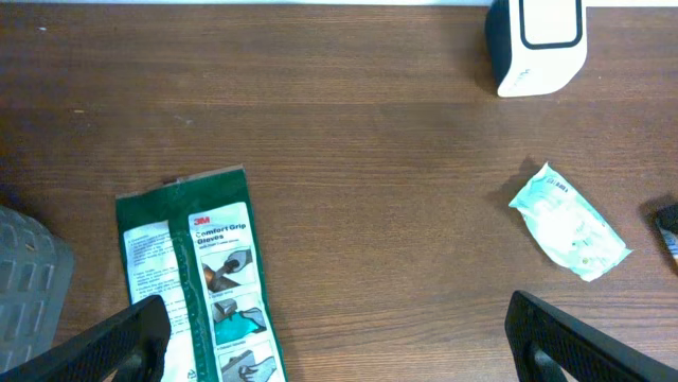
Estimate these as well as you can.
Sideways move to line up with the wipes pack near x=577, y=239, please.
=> Right: 25.8 cm.
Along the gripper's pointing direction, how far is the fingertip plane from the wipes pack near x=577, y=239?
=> 23.9 cm.
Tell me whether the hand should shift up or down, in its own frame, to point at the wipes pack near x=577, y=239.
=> Down.
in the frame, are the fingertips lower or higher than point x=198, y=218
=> Lower.
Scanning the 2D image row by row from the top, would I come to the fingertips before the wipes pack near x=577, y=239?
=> No.
